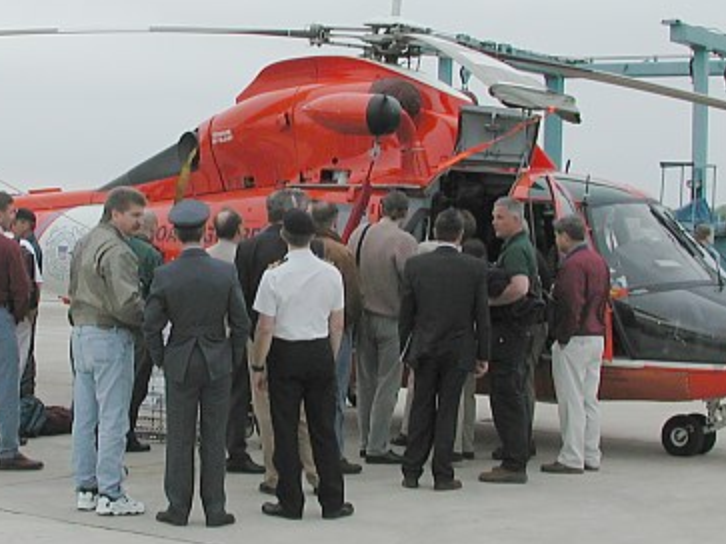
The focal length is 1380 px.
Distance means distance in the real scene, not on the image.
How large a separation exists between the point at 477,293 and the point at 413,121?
2838 millimetres

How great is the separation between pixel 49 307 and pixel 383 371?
20173 mm

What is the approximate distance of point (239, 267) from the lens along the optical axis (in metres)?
8.53

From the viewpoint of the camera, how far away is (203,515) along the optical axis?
742 cm

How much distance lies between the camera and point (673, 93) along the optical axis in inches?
361

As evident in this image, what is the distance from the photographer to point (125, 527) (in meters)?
7.01

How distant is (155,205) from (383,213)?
3.42 m

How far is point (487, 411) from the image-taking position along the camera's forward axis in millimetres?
12619

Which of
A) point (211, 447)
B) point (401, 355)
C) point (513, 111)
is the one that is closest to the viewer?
point (211, 447)

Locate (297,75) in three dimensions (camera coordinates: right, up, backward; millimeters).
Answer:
(-561, 1678, -11754)

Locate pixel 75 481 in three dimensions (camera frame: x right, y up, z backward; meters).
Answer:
(-1.59, -1.16, -7.58)

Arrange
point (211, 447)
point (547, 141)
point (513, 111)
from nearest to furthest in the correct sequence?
point (211, 447), point (513, 111), point (547, 141)

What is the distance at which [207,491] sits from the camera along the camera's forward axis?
280 inches

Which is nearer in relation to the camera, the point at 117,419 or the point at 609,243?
the point at 117,419

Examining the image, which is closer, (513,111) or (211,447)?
(211,447)

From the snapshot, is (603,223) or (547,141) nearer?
(603,223)

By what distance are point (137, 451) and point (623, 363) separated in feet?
11.3

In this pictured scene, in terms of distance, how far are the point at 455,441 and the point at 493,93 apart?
2393 millimetres

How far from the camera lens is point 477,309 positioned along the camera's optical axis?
27.6 feet

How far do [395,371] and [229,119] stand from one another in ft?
10.5

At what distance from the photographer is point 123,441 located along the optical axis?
7.31 meters

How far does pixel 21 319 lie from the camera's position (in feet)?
27.9

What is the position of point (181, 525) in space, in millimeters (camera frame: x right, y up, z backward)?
(-932, -1297, -7064)
